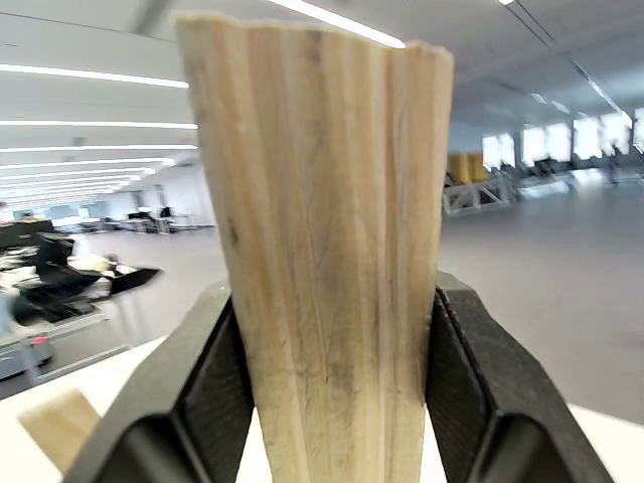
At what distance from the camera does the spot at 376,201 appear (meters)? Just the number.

0.06

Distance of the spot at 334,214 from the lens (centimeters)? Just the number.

6

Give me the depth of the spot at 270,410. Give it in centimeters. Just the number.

7

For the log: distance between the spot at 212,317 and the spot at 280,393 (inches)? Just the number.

1

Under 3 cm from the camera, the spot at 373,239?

nope

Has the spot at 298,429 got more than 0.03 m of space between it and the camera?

yep

